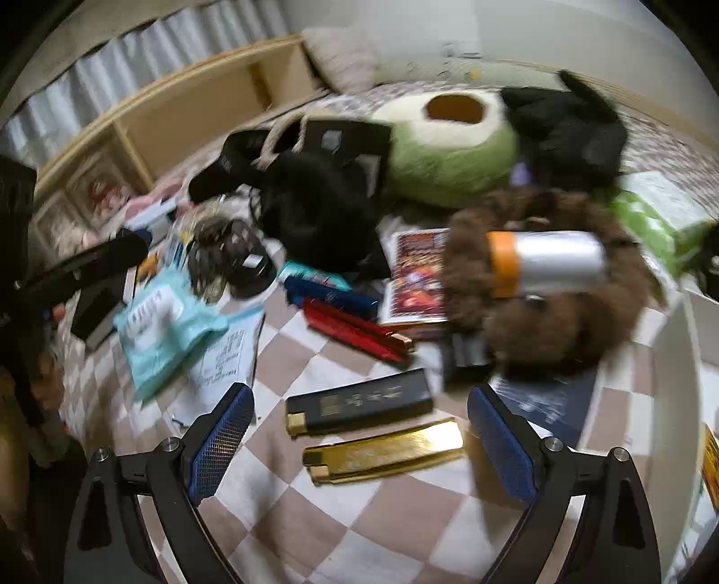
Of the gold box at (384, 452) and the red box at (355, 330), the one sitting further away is the red box.
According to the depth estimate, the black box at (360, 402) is 13.5cm from the camera.
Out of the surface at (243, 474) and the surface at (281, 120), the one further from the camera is the surface at (281, 120).
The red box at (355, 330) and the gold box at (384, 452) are 7.4cm apart.
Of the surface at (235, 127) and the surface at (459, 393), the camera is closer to the surface at (459, 393).
